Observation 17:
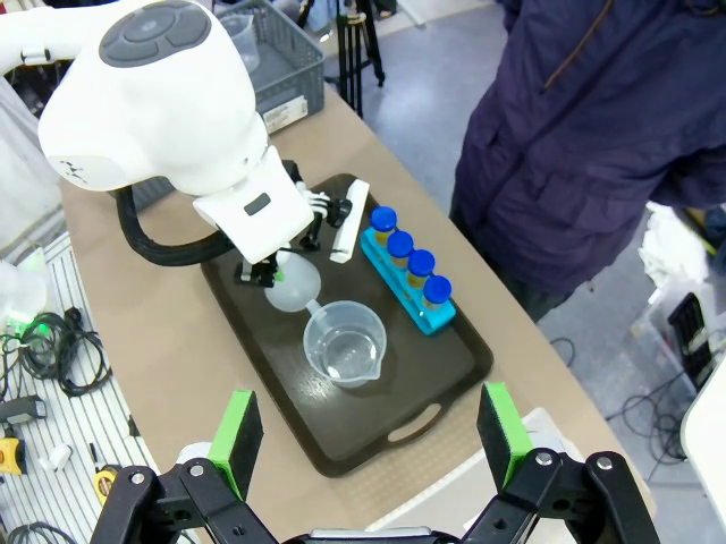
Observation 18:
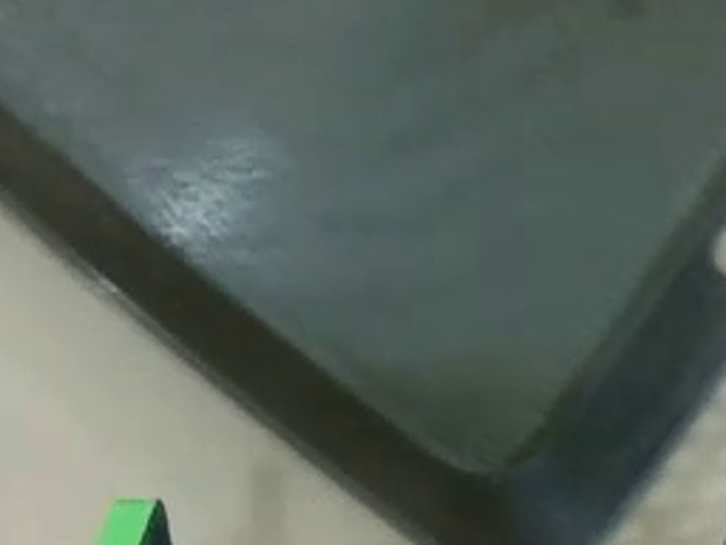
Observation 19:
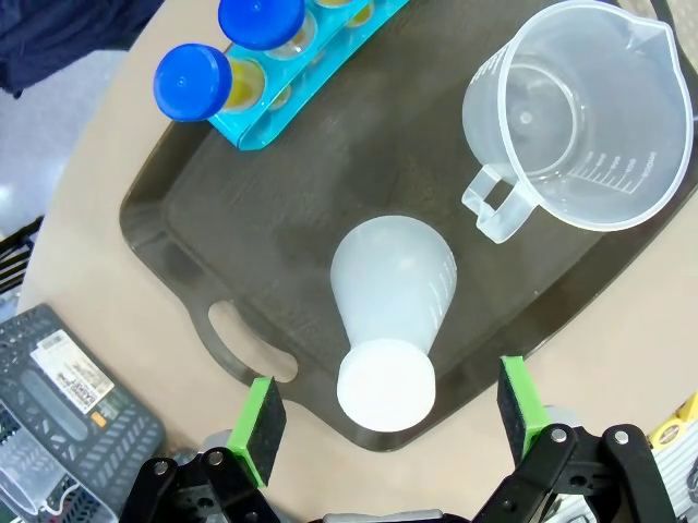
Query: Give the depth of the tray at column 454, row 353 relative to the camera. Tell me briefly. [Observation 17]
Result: Its depth is about 57.4 centimeters.
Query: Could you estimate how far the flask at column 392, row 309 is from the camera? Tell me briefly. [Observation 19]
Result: About 16.7 centimeters from the camera.
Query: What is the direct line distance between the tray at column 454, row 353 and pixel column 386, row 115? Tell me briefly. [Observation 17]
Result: Approximately 160.4 centimeters.
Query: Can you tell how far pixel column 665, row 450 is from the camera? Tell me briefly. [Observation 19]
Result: 46.8 centimeters.
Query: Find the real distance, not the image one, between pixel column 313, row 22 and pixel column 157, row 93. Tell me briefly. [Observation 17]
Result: They're about 223.5 centimeters apart.
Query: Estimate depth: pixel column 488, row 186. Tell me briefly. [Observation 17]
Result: 66.3 centimeters, roughly.
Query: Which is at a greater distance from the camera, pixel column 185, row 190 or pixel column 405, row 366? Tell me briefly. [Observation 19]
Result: Looks like pixel column 185, row 190.
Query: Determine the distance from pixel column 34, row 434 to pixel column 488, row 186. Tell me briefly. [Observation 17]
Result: 105.7 centimeters
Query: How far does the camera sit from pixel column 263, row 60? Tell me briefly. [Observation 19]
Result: Its depth is about 18.3 centimeters.
